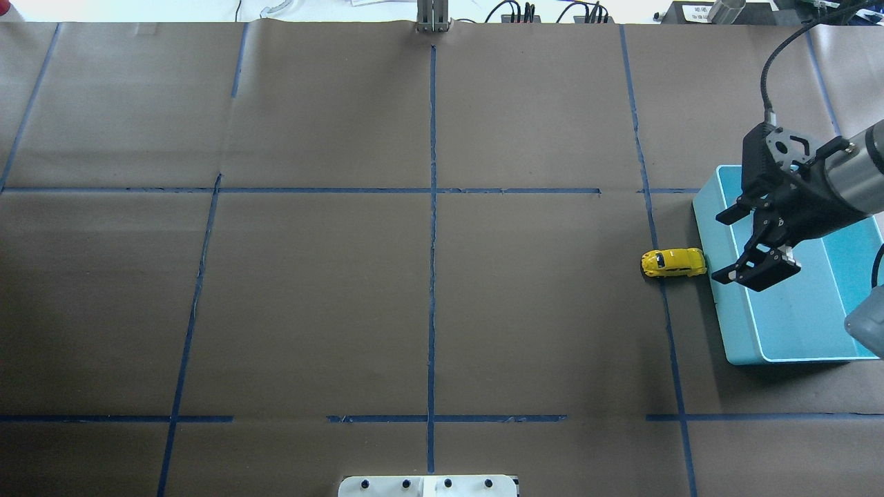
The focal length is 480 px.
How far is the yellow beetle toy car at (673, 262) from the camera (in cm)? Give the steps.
Opposite edges: (641, 262), (705, 262)
Physical size ≈ 10.5 cm
Apparent size = 705 - 641 = 64 px
Depth = focal length * physical size / apparent size = 480 * 10.5 / 64 = 78.8 cm
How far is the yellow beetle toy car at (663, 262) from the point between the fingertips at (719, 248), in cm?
18.1
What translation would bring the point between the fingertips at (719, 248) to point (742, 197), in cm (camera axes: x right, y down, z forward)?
1.8, -6.6, -2.0
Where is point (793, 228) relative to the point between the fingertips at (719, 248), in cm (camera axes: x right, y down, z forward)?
1.0, -2.1, -12.0
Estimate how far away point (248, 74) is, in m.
0.982
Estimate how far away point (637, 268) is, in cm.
84.8
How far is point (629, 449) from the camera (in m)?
0.743
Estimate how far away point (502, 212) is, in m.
0.887
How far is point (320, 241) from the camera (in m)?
0.859
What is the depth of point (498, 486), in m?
0.710
